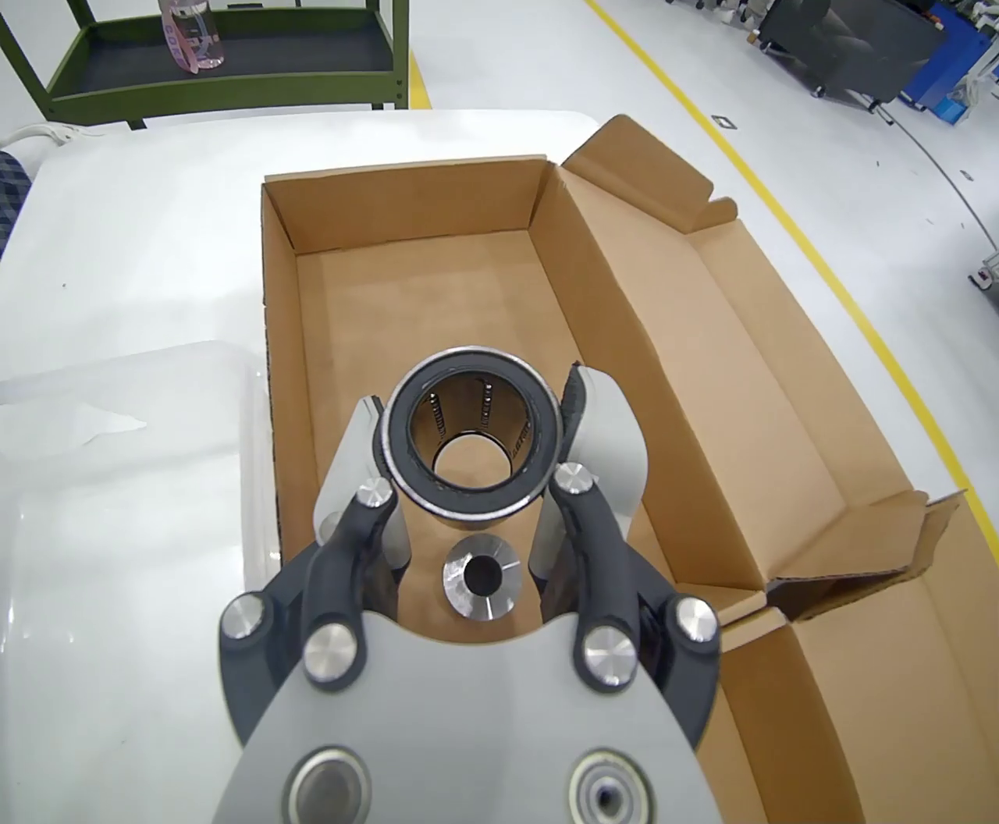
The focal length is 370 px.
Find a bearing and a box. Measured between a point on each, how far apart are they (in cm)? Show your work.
Bearing: pixel (468, 501), depth ≈ 10.0 cm
Box: pixel (406, 312), depth ≈ 28.2 cm
Difference in the image plane ≈ 10.7 cm
Depth difference = 28.2 − 10.0 = 18.2 cm
Straight-line distance = √(difference in the image plane² + depth difference²) = √(10.7² + 18.2²) = 21.1 cm
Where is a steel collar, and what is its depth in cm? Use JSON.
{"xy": [481, 578], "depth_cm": 17.2}
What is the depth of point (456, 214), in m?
0.299
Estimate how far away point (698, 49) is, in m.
1.996
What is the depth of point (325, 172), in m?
0.246
